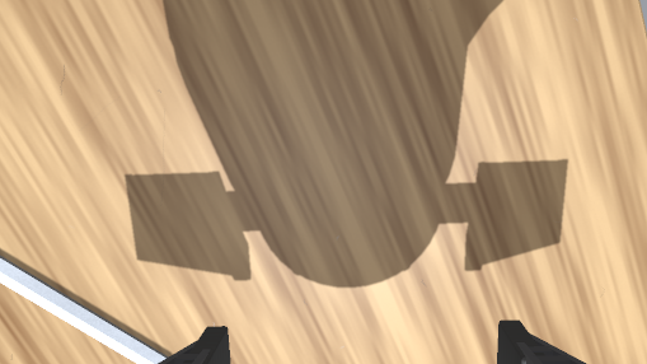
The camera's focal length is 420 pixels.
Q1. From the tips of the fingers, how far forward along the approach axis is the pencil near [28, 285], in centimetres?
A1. 3 cm

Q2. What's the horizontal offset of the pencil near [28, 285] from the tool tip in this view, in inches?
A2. 5 in to the left

